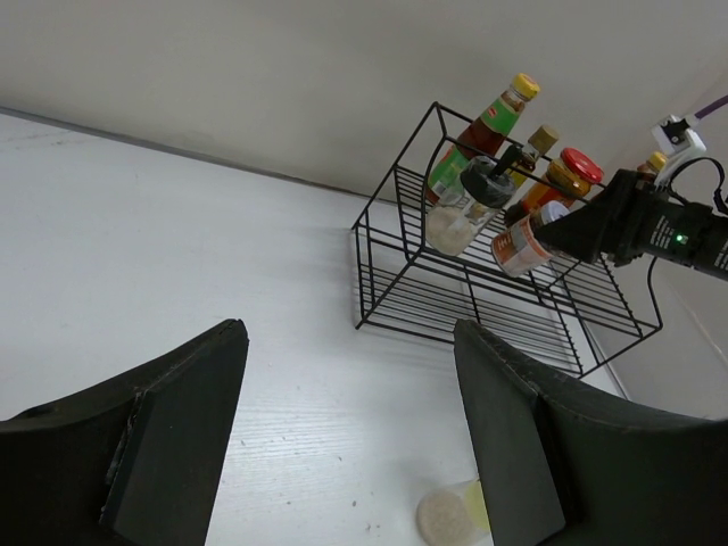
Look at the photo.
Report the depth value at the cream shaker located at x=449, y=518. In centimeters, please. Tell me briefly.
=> Maybe 44.2 centimeters.
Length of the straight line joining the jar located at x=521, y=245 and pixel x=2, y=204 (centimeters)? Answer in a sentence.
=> It's about 58.2 centimeters.
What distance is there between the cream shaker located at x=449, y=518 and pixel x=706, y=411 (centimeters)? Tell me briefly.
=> Approximately 57.4 centimeters.
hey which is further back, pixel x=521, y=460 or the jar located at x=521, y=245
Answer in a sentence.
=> That's the jar located at x=521, y=245.
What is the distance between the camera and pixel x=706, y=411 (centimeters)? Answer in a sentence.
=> The camera is 74.1 centimeters from pixel x=706, y=411.
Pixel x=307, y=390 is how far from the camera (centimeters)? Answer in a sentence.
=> Pixel x=307, y=390 sits about 50.6 centimeters away.
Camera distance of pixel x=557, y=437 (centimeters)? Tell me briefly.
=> Roughly 7.6 centimeters.
